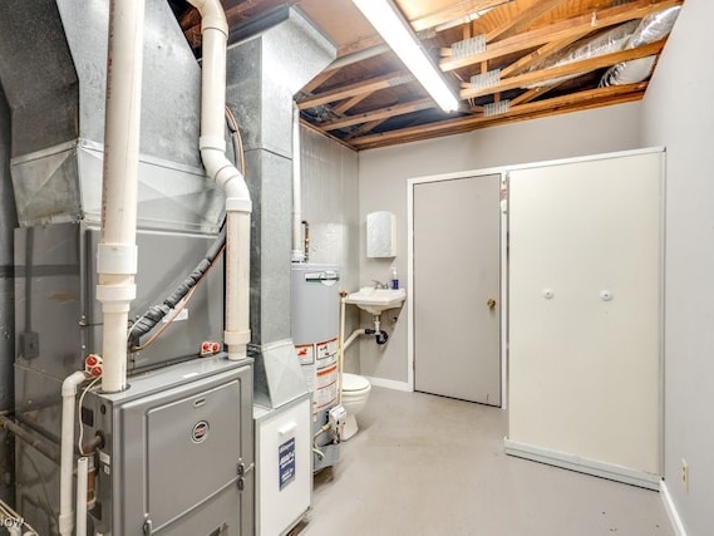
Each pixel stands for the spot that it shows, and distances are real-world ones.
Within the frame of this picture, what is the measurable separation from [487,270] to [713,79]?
2.08 metres

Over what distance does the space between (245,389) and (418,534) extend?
1158mm

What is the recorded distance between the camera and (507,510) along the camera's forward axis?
1959mm

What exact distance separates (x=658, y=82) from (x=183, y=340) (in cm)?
319

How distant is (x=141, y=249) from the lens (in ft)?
4.58

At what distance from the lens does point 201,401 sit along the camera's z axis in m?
1.35

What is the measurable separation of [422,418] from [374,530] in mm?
1359

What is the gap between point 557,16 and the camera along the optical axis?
2.30 m

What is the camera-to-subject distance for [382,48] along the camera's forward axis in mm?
2192

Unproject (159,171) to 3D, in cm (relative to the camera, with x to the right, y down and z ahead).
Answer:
(-87, -42, 156)

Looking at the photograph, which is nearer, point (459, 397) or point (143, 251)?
point (143, 251)

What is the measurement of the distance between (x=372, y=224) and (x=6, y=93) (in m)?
2.76

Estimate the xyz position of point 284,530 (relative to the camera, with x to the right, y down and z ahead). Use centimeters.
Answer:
(-35, 127, 172)

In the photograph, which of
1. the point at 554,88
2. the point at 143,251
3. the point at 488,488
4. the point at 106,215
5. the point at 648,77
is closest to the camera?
the point at 106,215

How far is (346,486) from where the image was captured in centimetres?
217

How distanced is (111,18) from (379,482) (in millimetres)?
2550

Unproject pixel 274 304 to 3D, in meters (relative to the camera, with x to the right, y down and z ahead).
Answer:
(-0.44, 0.19, 1.88)

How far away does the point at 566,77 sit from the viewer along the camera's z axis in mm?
2569

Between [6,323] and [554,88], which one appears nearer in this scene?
[6,323]

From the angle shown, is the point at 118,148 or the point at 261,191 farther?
the point at 261,191

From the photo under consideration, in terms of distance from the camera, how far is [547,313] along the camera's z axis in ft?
7.92

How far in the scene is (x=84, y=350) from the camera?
1266 millimetres

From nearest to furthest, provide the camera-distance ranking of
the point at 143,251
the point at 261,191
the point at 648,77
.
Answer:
1. the point at 143,251
2. the point at 261,191
3. the point at 648,77
